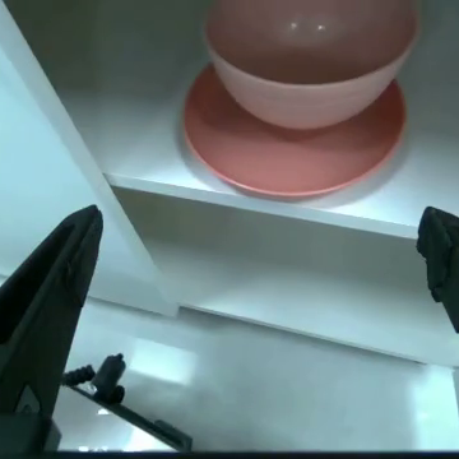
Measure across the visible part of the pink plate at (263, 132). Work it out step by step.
Physical size ≈ 15.5 cm
Opposite edges: (185, 126), (396, 144)
Size in pixels = √((396 - 185)² + (144 - 126)²) = 212 px
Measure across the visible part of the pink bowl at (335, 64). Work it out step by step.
Physical size ≈ 11.8 cm
Opposite edges: (213, 64), (402, 64)
Size in pixels = 402 - 213 = 189 px
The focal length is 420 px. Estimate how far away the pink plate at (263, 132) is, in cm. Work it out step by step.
Depth = focal length × physical size / size in pixels = 420 × 15.5 / 212 = 30.7 cm
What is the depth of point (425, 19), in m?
0.37
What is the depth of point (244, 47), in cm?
32.4
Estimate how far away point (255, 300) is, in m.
0.56
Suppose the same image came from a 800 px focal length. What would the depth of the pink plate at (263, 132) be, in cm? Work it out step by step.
Depth = focal length × physical size / size in pixels = 800 × 15.5 / 212 = 58.5 cm
